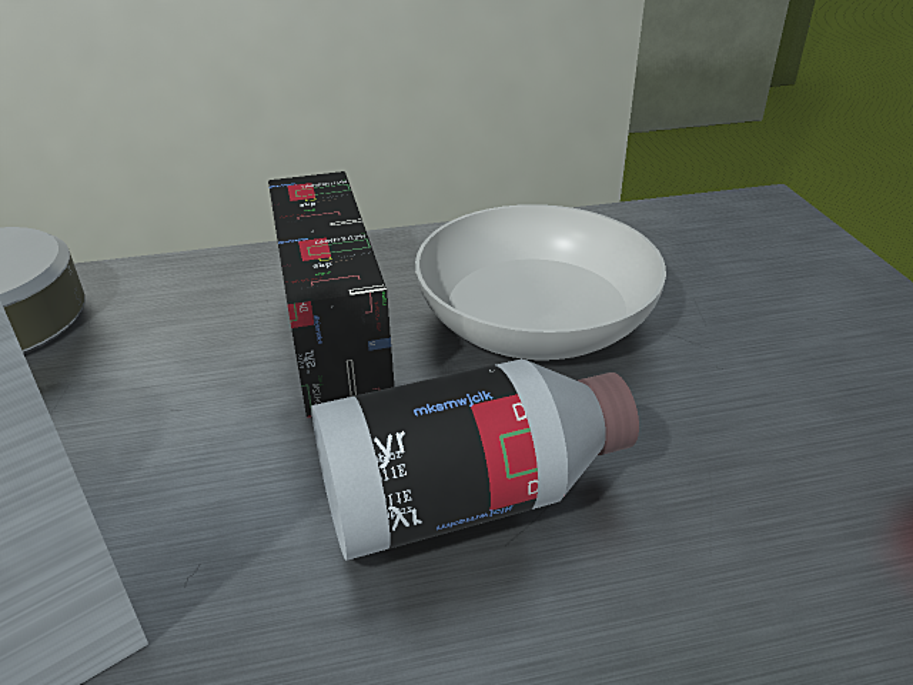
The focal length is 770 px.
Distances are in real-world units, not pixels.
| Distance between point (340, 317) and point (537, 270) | 6.0 inches |
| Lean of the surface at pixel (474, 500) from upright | 6° |
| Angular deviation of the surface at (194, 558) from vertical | 90° |
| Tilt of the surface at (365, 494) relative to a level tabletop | 58° |
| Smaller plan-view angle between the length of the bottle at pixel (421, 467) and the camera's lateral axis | 19° |
